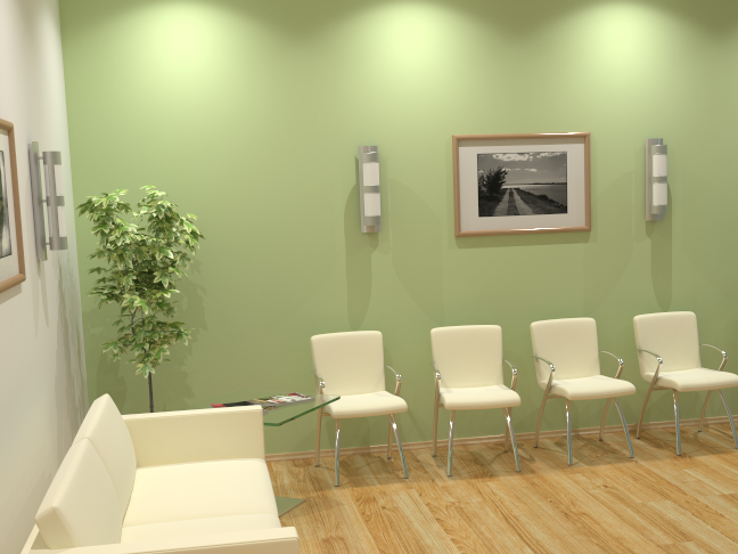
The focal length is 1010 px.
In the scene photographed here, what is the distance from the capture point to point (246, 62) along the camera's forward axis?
6688mm

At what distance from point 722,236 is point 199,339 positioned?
12.6ft

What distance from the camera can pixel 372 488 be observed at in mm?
6200

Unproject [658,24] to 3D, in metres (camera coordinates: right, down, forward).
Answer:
(2.05, -1.78, 7.13)

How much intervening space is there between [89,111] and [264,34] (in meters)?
1.23

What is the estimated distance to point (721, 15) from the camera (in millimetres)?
7195

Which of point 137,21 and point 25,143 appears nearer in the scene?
point 25,143

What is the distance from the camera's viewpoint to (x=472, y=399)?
6346mm

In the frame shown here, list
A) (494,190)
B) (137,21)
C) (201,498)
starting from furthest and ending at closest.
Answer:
(494,190) → (137,21) → (201,498)

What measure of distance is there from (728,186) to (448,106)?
7.14 feet

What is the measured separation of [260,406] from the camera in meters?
5.23

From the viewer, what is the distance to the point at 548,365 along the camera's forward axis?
273 inches

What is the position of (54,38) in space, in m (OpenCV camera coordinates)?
(-1.88, -1.42, 6.16)

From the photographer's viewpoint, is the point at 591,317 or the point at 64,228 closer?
the point at 64,228

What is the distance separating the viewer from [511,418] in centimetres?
719

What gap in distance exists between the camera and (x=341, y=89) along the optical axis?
22.3ft

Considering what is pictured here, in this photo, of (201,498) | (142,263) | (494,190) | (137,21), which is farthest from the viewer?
(494,190)

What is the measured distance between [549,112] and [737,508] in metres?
2.99

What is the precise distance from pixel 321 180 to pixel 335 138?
30 centimetres

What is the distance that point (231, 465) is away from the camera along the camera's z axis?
494 cm

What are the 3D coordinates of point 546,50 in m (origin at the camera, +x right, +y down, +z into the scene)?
(1.23, -1.56, 7.01)

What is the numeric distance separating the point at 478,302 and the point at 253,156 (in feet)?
6.07
